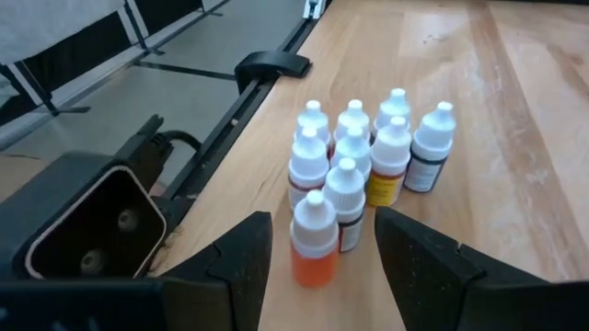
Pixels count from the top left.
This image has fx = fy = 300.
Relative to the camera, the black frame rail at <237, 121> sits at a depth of 20.9 centimeters.
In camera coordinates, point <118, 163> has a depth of 10.6 centimeters.
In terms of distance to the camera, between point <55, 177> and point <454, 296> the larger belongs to point <55, 177>.
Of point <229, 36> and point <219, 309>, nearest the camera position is point <219, 309>.
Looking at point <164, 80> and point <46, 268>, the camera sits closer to point <46, 268>.
